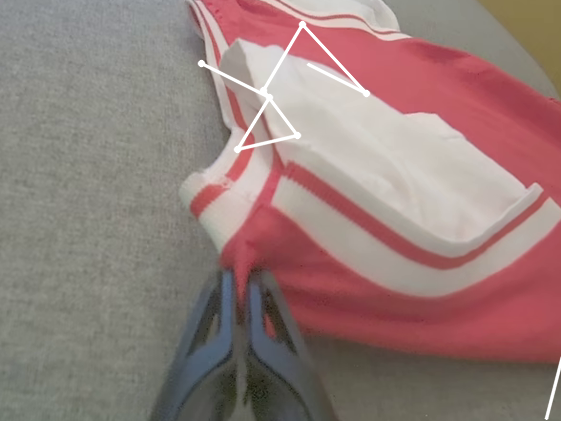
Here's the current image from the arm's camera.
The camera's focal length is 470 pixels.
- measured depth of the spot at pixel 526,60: 0.749 m.
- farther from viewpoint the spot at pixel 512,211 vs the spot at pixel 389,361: The spot at pixel 512,211.
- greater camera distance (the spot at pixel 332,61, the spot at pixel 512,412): The spot at pixel 332,61.
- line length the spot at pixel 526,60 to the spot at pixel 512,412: 0.732 m.
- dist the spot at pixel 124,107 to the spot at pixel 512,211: 0.153 m.
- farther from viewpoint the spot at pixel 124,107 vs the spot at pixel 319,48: The spot at pixel 319,48.
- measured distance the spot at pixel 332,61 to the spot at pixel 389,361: 0.174 m.
